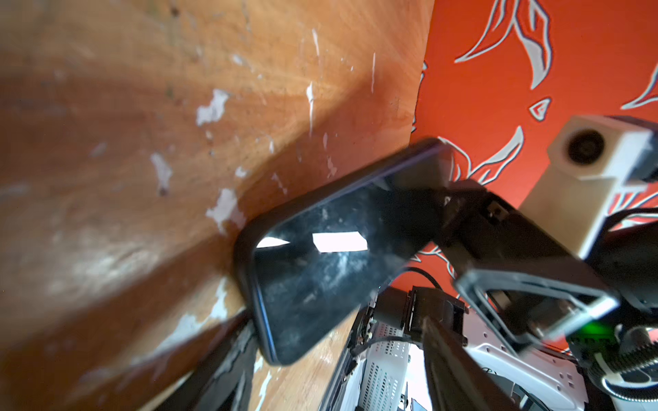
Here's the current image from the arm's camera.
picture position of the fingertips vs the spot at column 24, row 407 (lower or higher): Higher
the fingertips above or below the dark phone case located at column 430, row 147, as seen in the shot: Below
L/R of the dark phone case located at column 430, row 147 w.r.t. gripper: Right
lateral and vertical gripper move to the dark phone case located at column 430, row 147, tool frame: Right by 5.8 cm, then up by 5.2 cm
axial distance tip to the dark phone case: 7.0 cm
